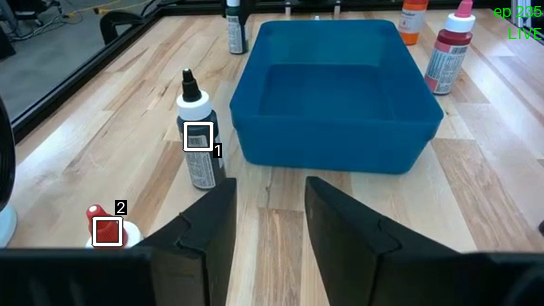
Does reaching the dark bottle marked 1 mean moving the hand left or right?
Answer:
Left
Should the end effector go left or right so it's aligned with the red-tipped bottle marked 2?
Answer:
Left
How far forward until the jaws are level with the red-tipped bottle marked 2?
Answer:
1.7 cm
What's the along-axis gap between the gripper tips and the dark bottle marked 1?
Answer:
14.7 cm
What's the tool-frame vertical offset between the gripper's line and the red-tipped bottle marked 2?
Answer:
Down 3.0 cm
